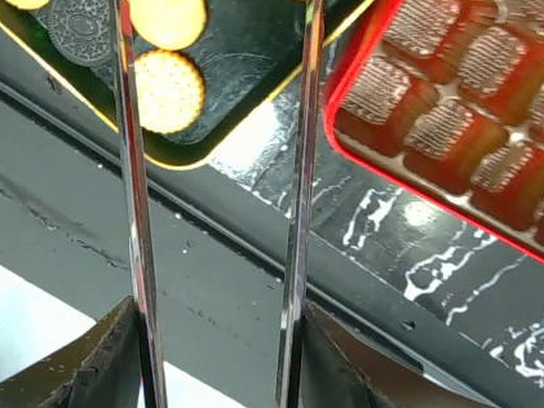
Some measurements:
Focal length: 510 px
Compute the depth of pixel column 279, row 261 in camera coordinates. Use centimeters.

37.3 cm

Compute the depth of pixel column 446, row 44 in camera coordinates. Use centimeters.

29.4 cm

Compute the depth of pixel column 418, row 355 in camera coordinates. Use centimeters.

40.6 cm

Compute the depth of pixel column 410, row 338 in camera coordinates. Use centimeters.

40.1 cm

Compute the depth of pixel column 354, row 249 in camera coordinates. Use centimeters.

35.2 cm

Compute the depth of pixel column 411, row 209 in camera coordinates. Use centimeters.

33.9 cm

